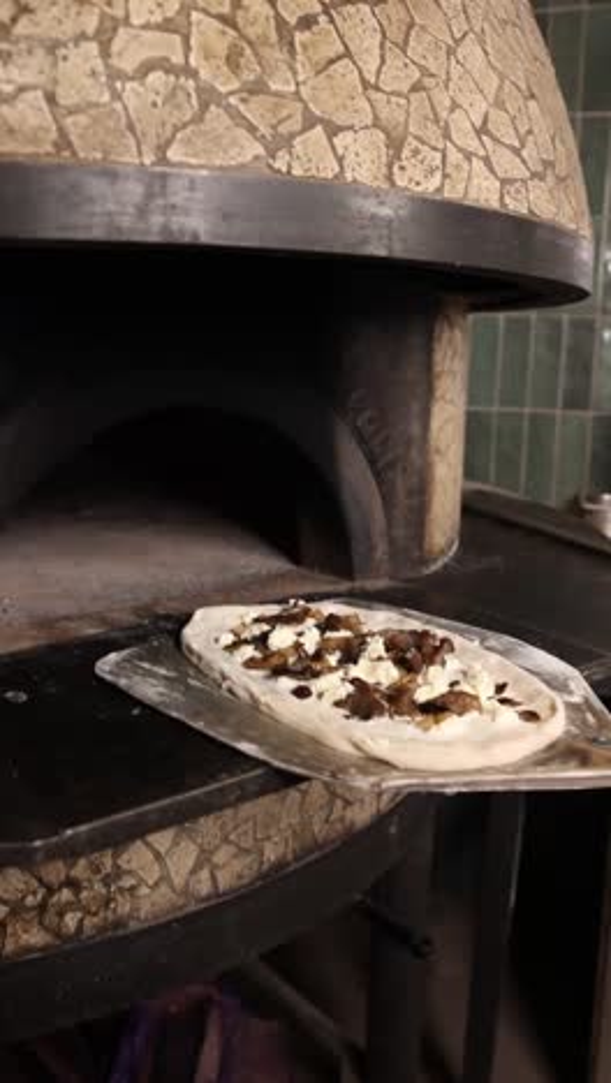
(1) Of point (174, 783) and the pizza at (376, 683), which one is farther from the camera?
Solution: the pizza at (376, 683)
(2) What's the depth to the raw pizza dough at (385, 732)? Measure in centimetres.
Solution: 112.3 cm
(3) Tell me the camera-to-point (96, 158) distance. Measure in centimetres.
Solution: 111.0 cm
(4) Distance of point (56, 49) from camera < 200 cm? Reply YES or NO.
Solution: YES
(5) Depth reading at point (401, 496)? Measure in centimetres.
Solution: 163.6 cm
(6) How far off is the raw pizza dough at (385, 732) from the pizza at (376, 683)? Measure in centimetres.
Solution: 10.6 cm
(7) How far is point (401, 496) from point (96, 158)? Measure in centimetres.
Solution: 62.9 cm
